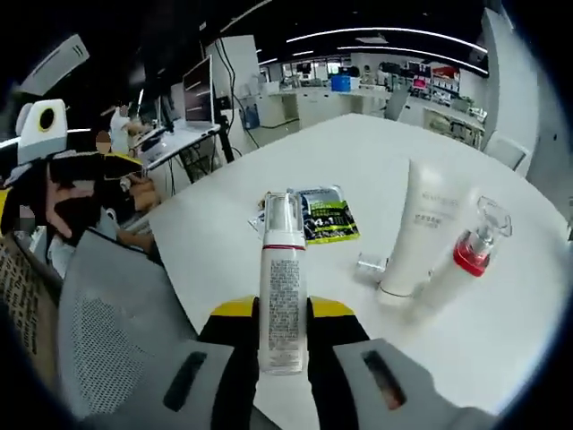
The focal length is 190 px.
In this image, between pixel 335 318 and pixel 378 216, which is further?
pixel 378 216

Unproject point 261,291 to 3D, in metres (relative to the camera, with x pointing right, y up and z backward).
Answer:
(-0.013, -0.045, -0.104)

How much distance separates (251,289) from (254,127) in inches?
155.54

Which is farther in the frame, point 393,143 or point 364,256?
point 393,143

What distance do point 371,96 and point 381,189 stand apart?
7.343 feet

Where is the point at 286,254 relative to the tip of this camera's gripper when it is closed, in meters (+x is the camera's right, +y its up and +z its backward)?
(-0.010, 0.031, 0.014)

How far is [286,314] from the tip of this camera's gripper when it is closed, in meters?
0.03

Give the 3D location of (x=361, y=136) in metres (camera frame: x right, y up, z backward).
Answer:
(0.297, 0.303, -0.644)

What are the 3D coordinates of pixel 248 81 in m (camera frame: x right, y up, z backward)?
(-0.779, 2.877, -3.261)

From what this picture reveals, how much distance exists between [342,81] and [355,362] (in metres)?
2.89

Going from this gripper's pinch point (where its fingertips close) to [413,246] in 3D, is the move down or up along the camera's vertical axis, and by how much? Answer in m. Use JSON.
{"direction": "up", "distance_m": 0.029}

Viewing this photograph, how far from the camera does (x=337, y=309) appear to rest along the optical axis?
0.09 metres

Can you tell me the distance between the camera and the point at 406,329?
0.16m

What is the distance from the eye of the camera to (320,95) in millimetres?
2278

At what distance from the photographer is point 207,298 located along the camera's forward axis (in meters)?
0.24

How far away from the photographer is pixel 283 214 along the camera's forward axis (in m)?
0.13

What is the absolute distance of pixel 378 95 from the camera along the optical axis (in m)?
1.94

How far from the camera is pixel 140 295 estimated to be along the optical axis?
0.670ft

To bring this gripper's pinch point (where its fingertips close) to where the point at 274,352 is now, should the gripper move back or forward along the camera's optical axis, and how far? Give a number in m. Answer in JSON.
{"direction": "back", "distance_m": 0.040}

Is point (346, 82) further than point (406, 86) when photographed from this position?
No

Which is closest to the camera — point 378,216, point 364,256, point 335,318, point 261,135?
point 335,318

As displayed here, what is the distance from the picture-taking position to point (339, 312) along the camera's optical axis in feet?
0.27

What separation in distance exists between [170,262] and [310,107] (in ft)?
9.45

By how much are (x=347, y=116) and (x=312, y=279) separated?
101.5cm

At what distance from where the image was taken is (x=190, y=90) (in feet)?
1.86

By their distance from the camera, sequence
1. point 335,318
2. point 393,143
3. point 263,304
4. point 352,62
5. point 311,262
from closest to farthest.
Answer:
1. point 335,318
2. point 263,304
3. point 311,262
4. point 393,143
5. point 352,62

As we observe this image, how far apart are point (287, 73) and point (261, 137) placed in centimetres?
319.2
